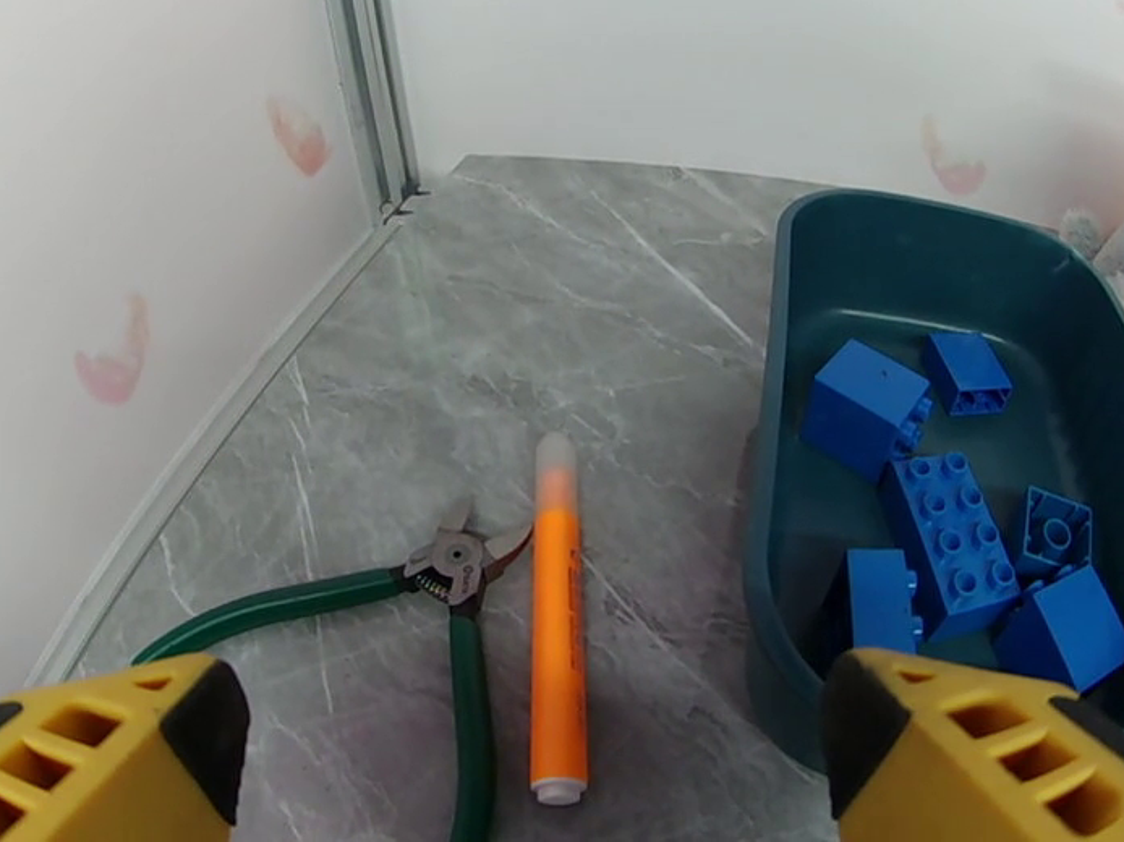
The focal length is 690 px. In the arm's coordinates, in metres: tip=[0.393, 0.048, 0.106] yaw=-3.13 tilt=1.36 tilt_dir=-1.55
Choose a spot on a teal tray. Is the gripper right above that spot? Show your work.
Teal tray: at (881, 269)
Where the gripper would land: (570, 823)
Offset right in the image ≈ 0.155 m
Offset up in the image ≈ 0.206 m
Image right, in the arm's axes = (cos(yaw), sin(yaw)) = (cos(-3.13), sin(-3.13)) = (-1.000, -0.012)
Image up, in the arm's axes = (-sin(yaw), cos(yaw)) = (0.012, -1.000)
Move = offset right × image right + offset up × image up = 0.155 × (-1.000, -0.012) + 0.206 × (0.012, -1.000) = (-0.153, -0.208) m
New position = tip + move = (0.393, 0.048) + (-0.153, -0.208) = (0.240, -0.160) m
Length of the move = √((-0.153)² + (-0.208)²) = 0.258 m
Lined up (within 0.02 m)? 0.258 ≥ 0.02, so no
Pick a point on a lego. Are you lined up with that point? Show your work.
Lego: at (868, 405)
Where the gripper would land: (570, 823)
Offset right in the image ≈ 0.111 m
Offset up in the image ≈ 0.120 m
Image right, in the arm's axes = (cos(yaw), sin(yaw)) = (cos(-3.13), sin(-3.13)) = (-1.000, -0.012)
Image up, in the arm's axes = (-sin(yaw), cos(yaw)) = (0.012, -1.000)
Move = offset right × image right + offset up × image up = 0.111 × (-1.000, -0.012) + 0.120 × (0.012, -1.000) = (-0.110, -0.121) m
New position = tip + move = (0.393, 0.048) + (-0.110, -0.121) = (0.283, -0.073) m
Length of the move = √((-0.110)² + (-0.121)²) = 0.164 m
Lined up (within 0.02 m)? 0.164 ≥ 0.02, so no
